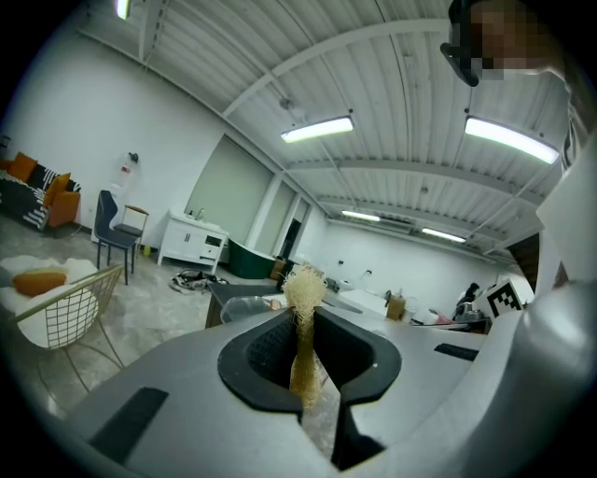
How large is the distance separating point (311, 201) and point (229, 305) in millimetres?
4802

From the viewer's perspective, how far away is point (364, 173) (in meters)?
2.758

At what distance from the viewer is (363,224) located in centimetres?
504.9

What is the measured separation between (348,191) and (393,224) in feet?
7.259

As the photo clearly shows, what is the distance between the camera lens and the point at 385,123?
1.475 m

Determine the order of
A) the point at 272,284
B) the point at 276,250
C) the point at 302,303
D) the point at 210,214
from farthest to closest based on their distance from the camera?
1. the point at 276,250
2. the point at 272,284
3. the point at 210,214
4. the point at 302,303

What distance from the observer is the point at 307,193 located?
466.9 centimetres

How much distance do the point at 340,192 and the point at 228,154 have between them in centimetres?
312.9

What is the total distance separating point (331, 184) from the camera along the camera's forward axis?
3.764 m

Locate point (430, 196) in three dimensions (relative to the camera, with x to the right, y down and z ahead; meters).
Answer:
(2.747, -0.933, 2.411)

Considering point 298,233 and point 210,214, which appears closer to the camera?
point 210,214

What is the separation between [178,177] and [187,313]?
2235 mm

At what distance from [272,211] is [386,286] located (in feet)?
14.693

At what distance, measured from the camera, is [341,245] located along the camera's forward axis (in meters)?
5.565

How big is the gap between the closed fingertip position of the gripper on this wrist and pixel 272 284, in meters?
3.282

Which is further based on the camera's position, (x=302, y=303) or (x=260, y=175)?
(x=260, y=175)

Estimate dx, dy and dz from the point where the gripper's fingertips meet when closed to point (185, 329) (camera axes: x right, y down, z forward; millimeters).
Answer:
(-1063, 744, 801)

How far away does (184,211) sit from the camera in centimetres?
212.4

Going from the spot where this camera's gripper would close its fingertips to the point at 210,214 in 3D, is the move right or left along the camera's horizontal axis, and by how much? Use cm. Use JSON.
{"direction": "left", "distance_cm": 194.1}

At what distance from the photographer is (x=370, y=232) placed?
507.4 cm

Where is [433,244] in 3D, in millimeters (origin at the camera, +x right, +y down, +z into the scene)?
(4140, 154, 3621)

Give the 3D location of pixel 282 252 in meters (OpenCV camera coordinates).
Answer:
(-0.776, 0.469, 4.977)

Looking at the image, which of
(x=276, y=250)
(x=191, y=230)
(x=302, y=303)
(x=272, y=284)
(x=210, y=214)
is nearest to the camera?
(x=302, y=303)

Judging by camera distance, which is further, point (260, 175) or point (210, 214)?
point (260, 175)

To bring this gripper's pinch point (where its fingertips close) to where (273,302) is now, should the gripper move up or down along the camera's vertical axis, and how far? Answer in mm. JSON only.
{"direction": "down", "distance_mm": 153}

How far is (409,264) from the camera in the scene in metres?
4.129

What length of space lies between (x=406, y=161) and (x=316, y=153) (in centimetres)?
174.7
